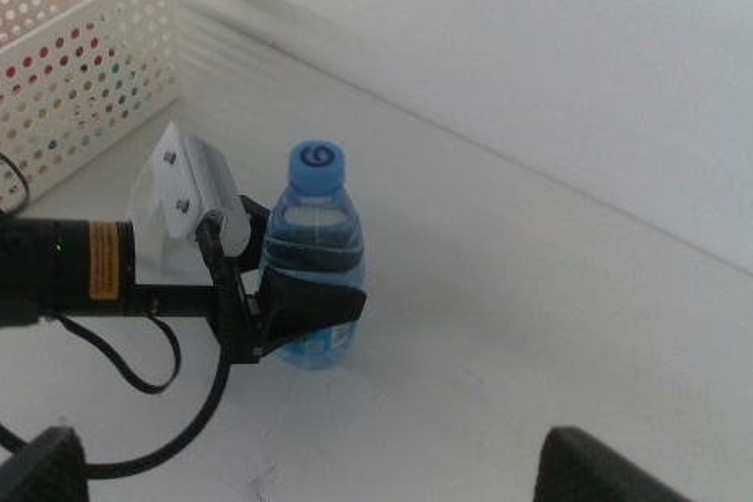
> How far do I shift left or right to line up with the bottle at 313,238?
1.6 centimeters right
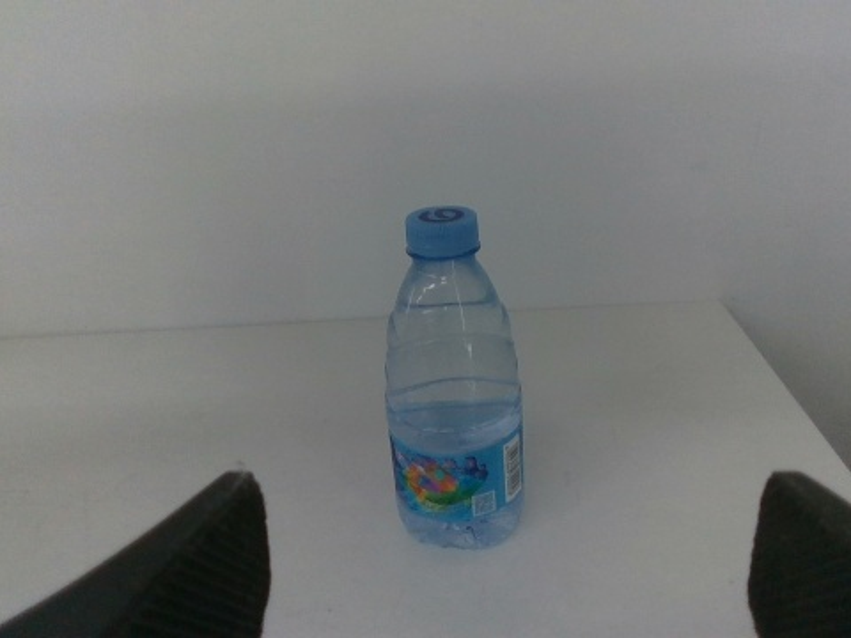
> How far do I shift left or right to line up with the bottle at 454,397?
1.4 centimeters left
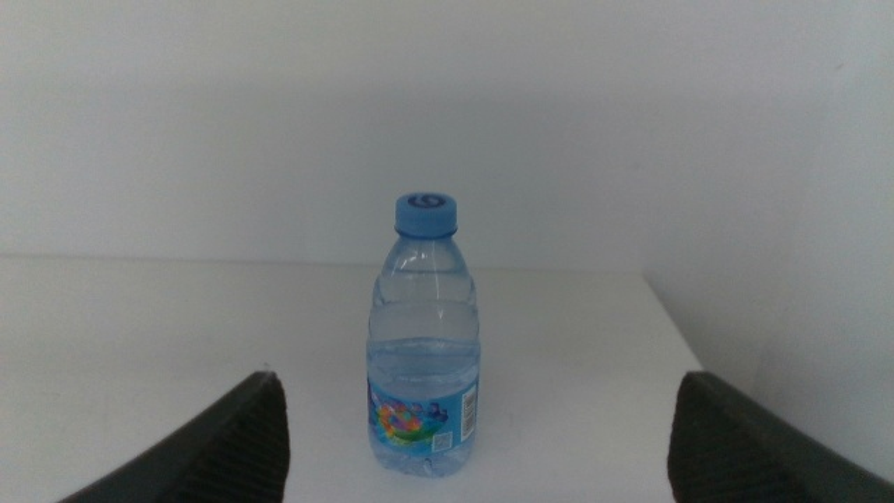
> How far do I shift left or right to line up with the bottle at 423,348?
2.0 centimeters left
